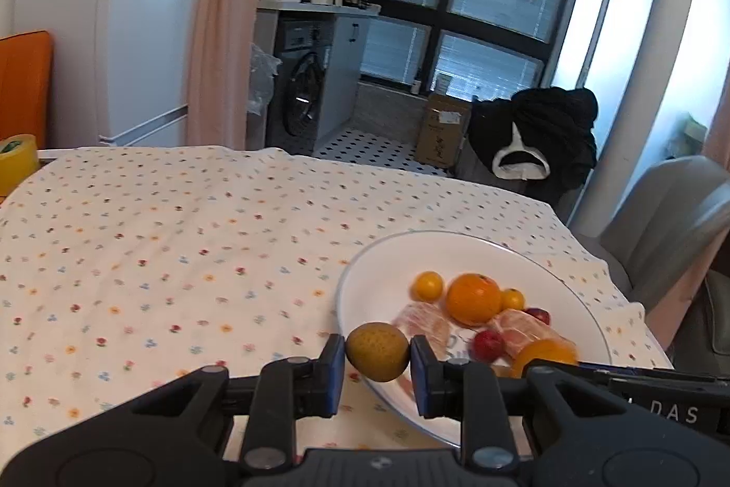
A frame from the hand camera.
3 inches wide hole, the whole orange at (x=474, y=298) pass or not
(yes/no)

yes

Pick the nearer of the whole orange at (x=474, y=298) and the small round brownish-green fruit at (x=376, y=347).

the small round brownish-green fruit

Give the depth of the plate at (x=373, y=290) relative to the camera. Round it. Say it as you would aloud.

eleven inches

